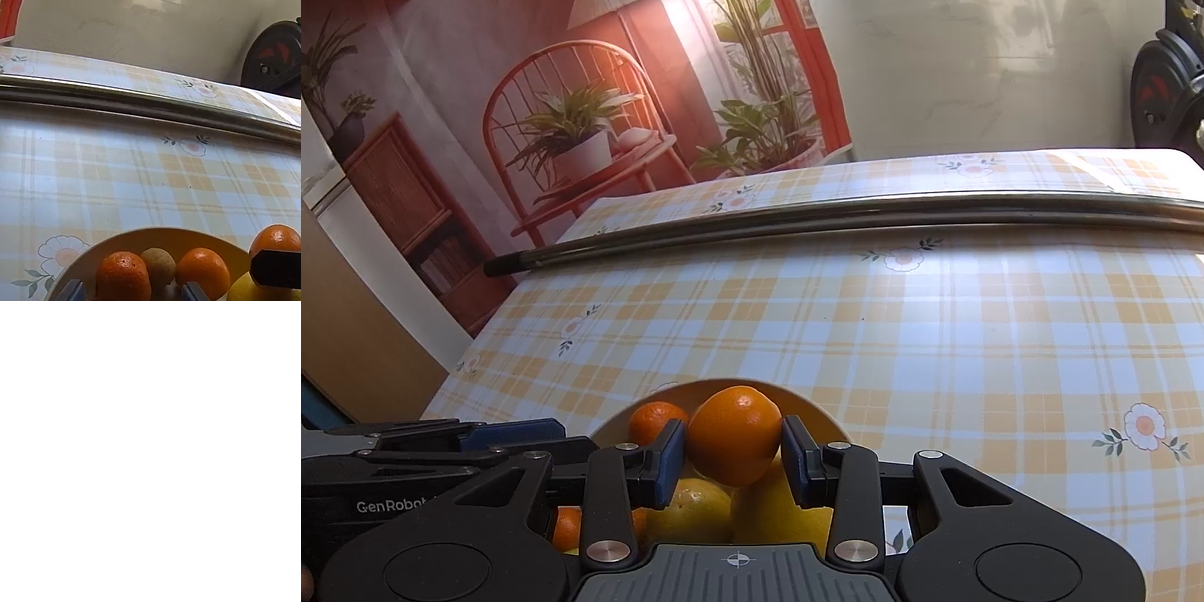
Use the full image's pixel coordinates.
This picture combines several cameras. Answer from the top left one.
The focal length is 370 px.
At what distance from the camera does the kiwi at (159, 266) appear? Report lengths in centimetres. Approx. 22.7 cm
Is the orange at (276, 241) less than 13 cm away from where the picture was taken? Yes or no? No
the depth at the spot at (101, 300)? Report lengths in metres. Approx. 0.198 m
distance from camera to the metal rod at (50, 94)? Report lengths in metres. Approx. 0.362 m
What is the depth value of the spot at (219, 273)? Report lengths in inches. Approx. 9.0 in
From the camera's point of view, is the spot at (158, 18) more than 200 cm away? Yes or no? No
